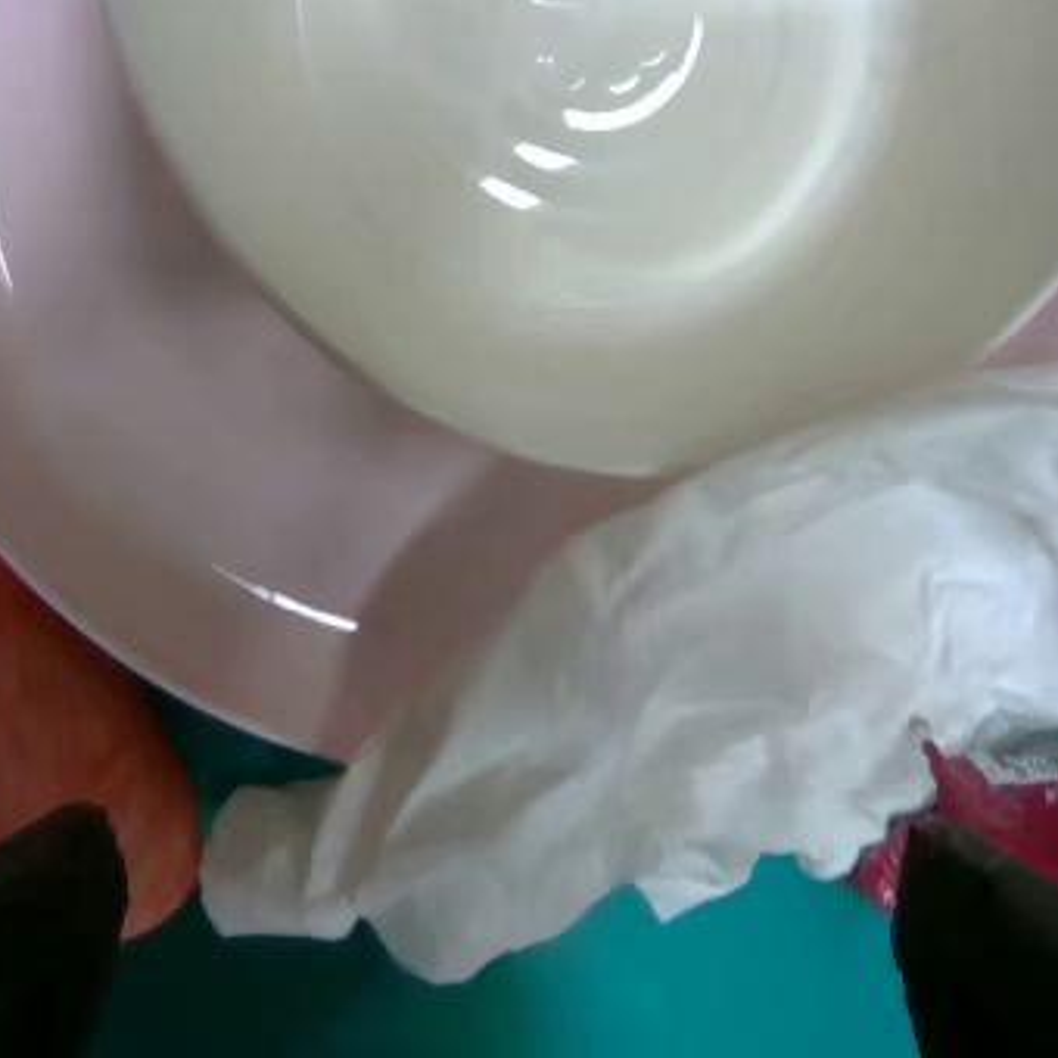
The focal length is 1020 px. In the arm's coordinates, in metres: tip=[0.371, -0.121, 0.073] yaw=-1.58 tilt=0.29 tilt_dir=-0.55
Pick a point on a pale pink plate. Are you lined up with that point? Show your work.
Pale pink plate: at (278, 539)
Where the gripper would land: (480, 774)
Offset right in the picture ≈ -0.024 m
Offset up in the picture ≈ 0.016 m
Picture right, in the arm's axes = (cos(yaw), sin(yaw)) = (cos(-1.58), sin(-1.58)) = (-0.009, -1.000)
Picture up, in the arm's axes = (-sin(yaw), cos(yaw)) = (1.000, -0.009)
Move = offset right * picture right + offset up * picture up = -0.024 * (-0.009, -1.000) + 0.016 * (1.000, -0.009) = (0.016, 0.024) m
Target = tip + move = (0.371, -0.121) + (0.016, 0.024) = (0.387, -0.097) m
Length of the move = sqrt(0.016^2 + 0.024^2) = 0.029 m
Lined up (within 0.02 m)? 0.029 >= 0.02, so no
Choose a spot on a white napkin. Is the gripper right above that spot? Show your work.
White napkin: at (935, 574)
Where the gripper would land: (480, 774)
Offset right in the picture ≈ 0.050 m
Offset up in the picture ≈ 0.022 m
Picture right, in the arm's axes = (cos(yaw), sin(yaw)) = (cos(-1.58), sin(-1.58)) = (-0.009, -1.000)
Picture up, in the arm's axes = (-sin(yaw), cos(yaw)) = (1.000, -0.009)
Move = offset right * picture right + offset up * picture up = 0.050 * (-0.009, -1.000) + 0.022 * (1.000, -0.009) = (0.022, -0.050) m
Target = tip + move = (0.371, -0.121) + (0.022, -0.050) = (0.393, -0.171) m
Length of the move = sqrt(0.022^2 + (-0.050)^2) = 0.055 m
Lined up (within 0.02 m)? 0.055 >= 0.02, so no
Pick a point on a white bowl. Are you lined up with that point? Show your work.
White bowl: at (658, 188)
Where the gripper would land: (480, 774)
Offset right in the picture ≈ 0.033 m
Offset up in the picture ≈ 0.068 m
Picture right, in the arm's axes = (cos(yaw), sin(yaw)) = (cos(-1.58), sin(-1.58)) = (-0.009, -1.000)
Picture up, in the arm's axes = (-sin(yaw), cos(yaw)) = (1.000, -0.009)
Move = offset right * picture right + offset up * picture up = 0.033 * (-0.009, -1.000) + 0.068 * (1.000, -0.009) = (0.068, -0.034) m
Target = tip + move = (0.371, -0.121) + (0.068, -0.034) = (0.439, -0.155) m
Length of the move = sqrt(0.068^2 + (-0.034)^2) = 0.076 m
Lined up (within 0.02 m)? 0.076 >= 0.02, so no
